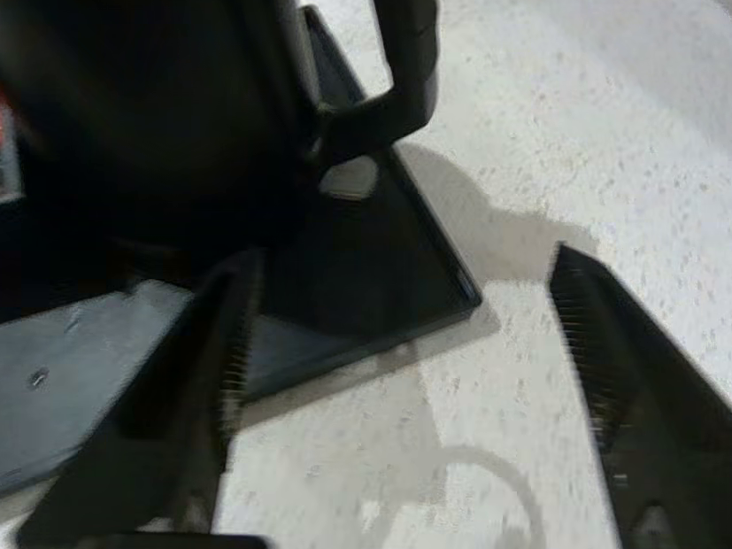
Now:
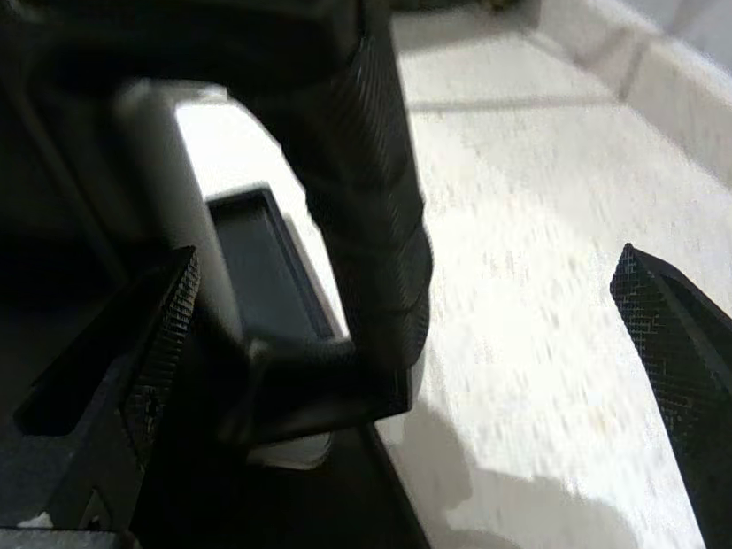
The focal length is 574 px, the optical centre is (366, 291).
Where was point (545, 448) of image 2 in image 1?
[526, 180]
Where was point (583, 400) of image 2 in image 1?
[558, 150]
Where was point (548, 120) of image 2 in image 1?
out of view
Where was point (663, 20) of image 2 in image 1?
out of view
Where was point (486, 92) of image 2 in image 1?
out of view
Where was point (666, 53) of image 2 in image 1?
out of view
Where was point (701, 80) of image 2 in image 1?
out of view
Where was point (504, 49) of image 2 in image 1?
out of view
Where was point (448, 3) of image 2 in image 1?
out of view
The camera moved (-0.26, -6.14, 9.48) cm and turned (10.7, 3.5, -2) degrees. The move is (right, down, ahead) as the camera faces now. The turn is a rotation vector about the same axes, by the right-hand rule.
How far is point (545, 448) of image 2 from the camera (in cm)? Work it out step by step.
In image 1: (526, 180)
Lens distortion: small
Corrected for the turn = (526, 180) rotated by (-10.7, -3.5, 2) degrees = (488, 294)
Parallax in y = 294 - 448 = -154 px
Pixels from centre = 294 - 291 = 3 px
Depth = (focal length · move down - pixels from centre · move ahead) / parallax = (574 · (-6.14) - 3 · 9.48) / (-154) = (-3524.36 - 28.44) / (-154) = -3552.8 / (-154) = 23.1 cm
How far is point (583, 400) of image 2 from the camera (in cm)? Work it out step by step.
In image 1: (558, 150)
Lens distortion: small
Corrected for the turn = (558, 150) rotated by (-10.7, -3.5, 2) degrees = (518, 267)
Parallax in y = 267 - 400 = -133 px
Pixels from centre = 267 - 291 = -24 px
Depth = (focal length · move down - pixels from centre · move ahead) / parallax = (574 · (-6.14) - (-24) · 9.48) / (-133) = (-3524.36 - (-227.52)) / (-133) = -3296.84 / (-133) = 24.8 cm
